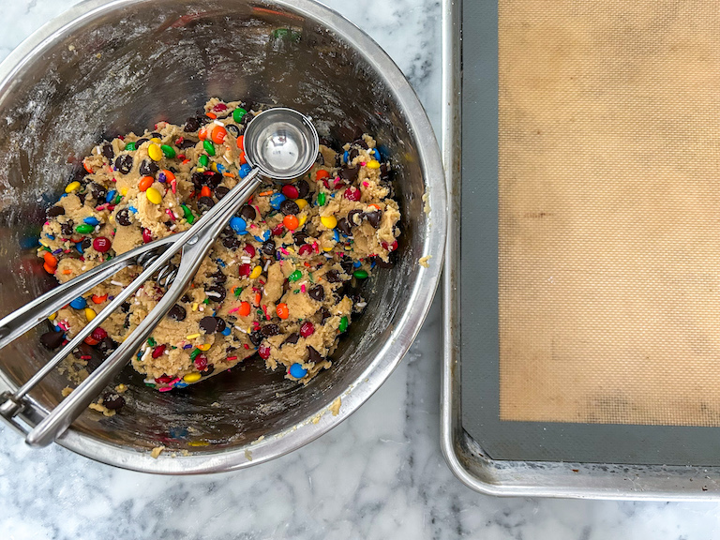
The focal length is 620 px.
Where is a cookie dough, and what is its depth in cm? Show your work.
Pixel: (244, 267)
Endpoints: (41, 245), (396, 247)
Size in the image = sqrt((396 - 41)^2 + (247 - 245)^2) = 355 px
Actual size ≈ 20.5 cm
Distance from the camera = focal length * actual size / size in the image = 620 * 20.5 / 355 = 35.8 cm
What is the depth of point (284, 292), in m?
0.365
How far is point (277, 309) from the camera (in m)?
0.357
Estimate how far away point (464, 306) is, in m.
0.375
